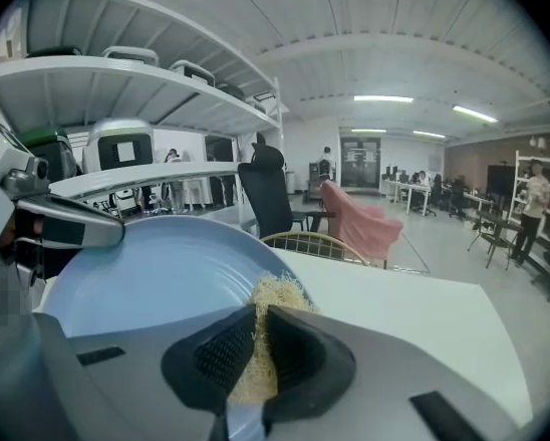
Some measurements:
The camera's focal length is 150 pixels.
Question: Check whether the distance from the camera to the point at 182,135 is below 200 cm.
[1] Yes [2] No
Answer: [2] No

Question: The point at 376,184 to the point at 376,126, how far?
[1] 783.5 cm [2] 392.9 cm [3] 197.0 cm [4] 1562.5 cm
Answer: [3] 197.0 cm

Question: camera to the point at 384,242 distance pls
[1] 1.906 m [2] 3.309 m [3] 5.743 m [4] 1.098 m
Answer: [4] 1.098 m

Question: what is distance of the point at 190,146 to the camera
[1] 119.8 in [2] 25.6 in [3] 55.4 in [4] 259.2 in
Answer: [1] 119.8 in

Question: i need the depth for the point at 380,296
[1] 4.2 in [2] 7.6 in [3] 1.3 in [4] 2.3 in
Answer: [2] 7.6 in

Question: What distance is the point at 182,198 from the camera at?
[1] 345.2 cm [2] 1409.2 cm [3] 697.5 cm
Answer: [1] 345.2 cm

